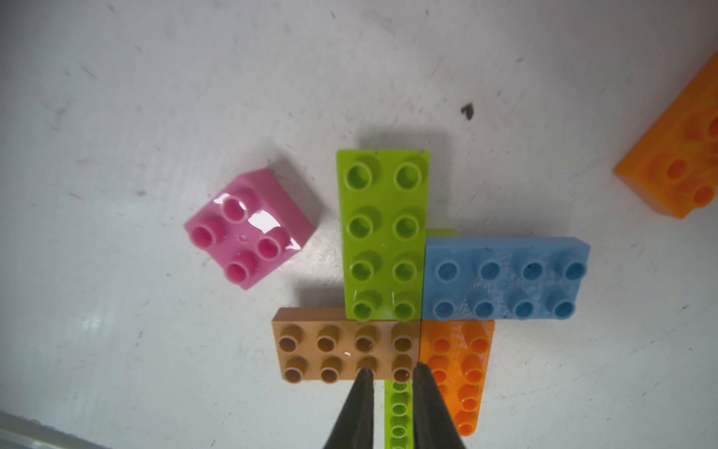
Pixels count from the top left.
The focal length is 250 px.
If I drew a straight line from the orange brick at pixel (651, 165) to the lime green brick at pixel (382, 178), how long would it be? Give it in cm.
10.4 centimeters

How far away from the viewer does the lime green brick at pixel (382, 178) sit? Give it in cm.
8.2 centimeters

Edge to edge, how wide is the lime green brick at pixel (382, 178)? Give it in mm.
30 millimeters

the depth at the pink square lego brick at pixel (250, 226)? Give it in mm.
90 millimeters

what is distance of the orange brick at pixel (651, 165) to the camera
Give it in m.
0.095 meters

